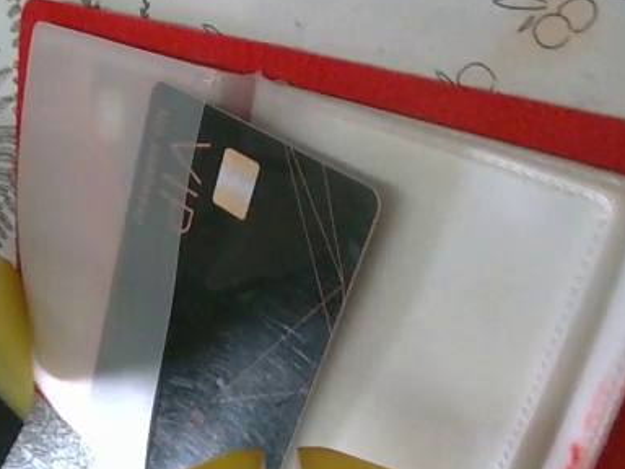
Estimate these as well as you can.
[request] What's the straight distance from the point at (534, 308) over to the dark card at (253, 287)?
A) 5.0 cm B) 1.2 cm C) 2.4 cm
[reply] A)
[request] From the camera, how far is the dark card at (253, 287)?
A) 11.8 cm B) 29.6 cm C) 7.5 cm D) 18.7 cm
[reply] A)
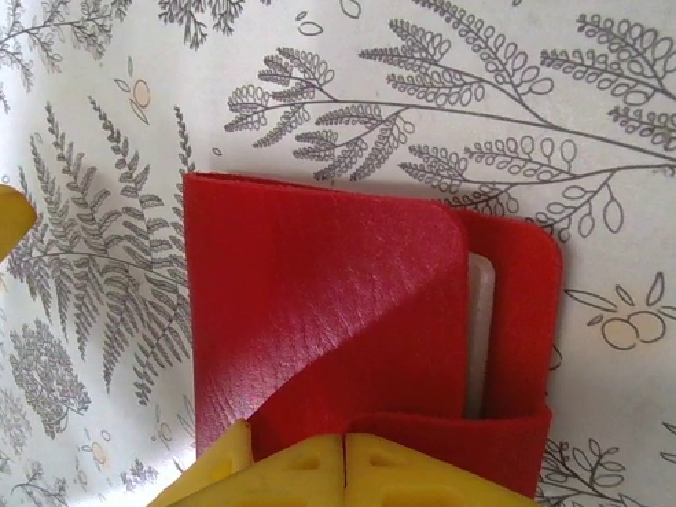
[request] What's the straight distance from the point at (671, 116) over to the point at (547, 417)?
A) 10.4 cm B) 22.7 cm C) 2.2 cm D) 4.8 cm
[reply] D)
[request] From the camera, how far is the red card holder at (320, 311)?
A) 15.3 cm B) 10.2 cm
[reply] B)
